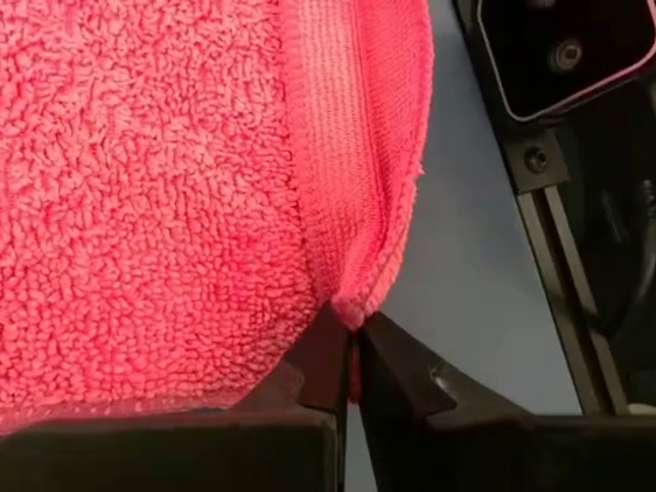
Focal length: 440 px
which of pixel (x=0, y=413) and pixel (x=569, y=412) does the camera see from farther away
Tell me briefly. Answer: Between pixel (x=569, y=412) and pixel (x=0, y=413), the one that lies farther from the camera is pixel (x=569, y=412).
Give me the depth of pixel (x=114, y=384). (in metres) Tell me briefly. Answer: The distance between the lens and pixel (x=114, y=384) is 0.097 m.
Please give distance of pixel (x=62, y=222) from pixel (x=28, y=37). (in metres) Tell me briefly. Answer: The straight-line distance between pixel (x=62, y=222) and pixel (x=28, y=37) is 0.046 m.
Can you tell me which is farther away, pixel (x=114, y=222) or pixel (x=343, y=32)? Tell me briefly. Answer: Out of pixel (x=114, y=222) and pixel (x=343, y=32), the one further from the camera is pixel (x=343, y=32).
Length of the straight line joining pixel (x=569, y=412) and pixel (x=343, y=32), in metres? Tell me briefly. Answer: A straight line from pixel (x=569, y=412) to pixel (x=343, y=32) would be 0.136 m long.
Taking depth into account, what's the distance between pixel (x=0, y=413) and pixel (x=114, y=384), in metres? Tell me briefly. Answer: The actual distance between pixel (x=0, y=413) and pixel (x=114, y=384) is close to 0.023 m.
